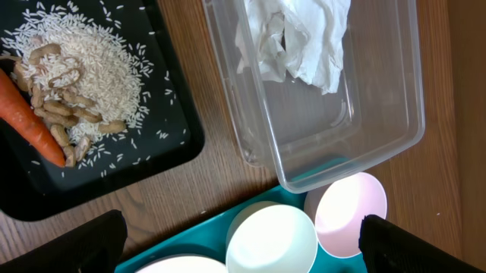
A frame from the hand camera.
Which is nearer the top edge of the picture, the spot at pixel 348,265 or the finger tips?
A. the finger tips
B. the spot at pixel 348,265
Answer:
A
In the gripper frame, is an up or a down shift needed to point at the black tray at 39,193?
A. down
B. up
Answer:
A
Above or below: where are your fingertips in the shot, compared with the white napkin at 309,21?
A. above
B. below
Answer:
B
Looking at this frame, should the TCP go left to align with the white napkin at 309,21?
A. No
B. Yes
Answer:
A
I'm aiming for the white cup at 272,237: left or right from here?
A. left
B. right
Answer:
B
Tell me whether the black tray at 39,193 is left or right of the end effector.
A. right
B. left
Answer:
B
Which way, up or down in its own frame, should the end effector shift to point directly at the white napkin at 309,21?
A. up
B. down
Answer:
A
